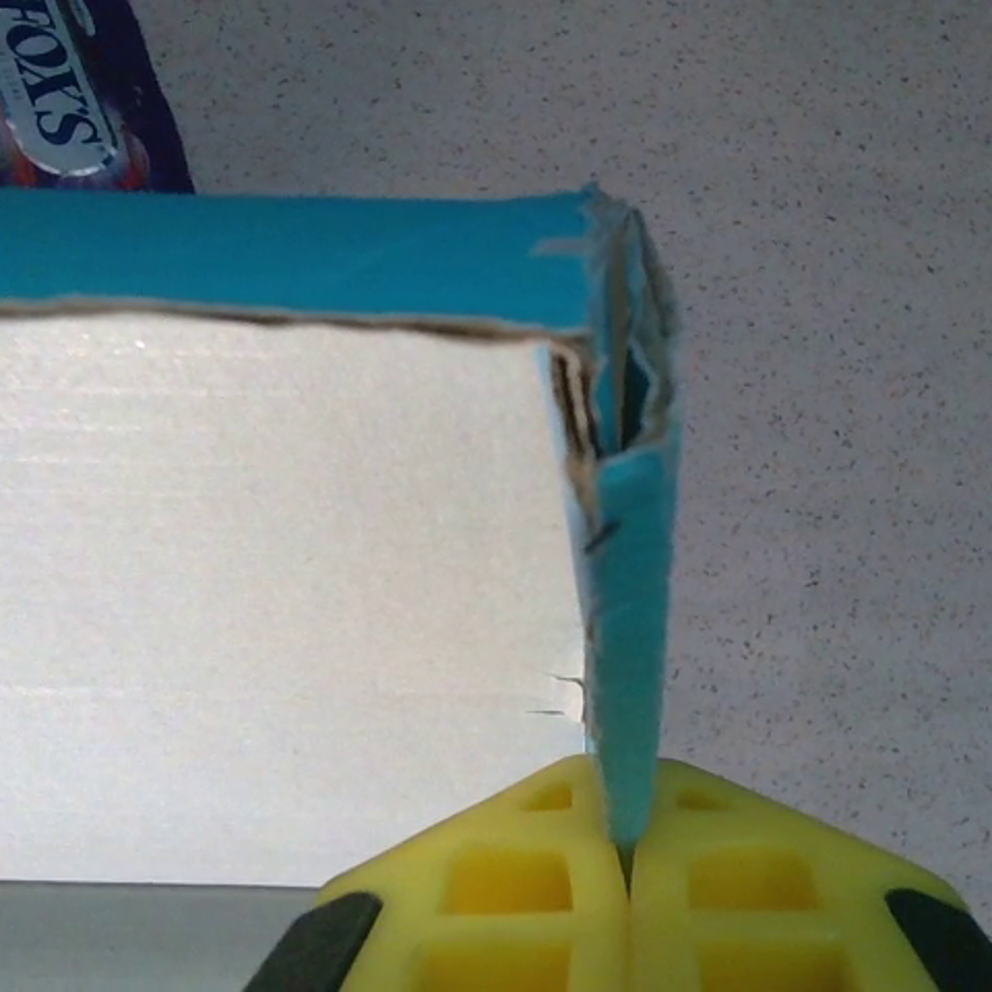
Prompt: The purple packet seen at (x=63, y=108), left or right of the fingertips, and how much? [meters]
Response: left 0.225 meters

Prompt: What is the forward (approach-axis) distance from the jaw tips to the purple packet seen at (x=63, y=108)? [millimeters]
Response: approx. 288 millimeters

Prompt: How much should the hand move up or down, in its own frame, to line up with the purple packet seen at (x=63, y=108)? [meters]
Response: up 0.073 meters

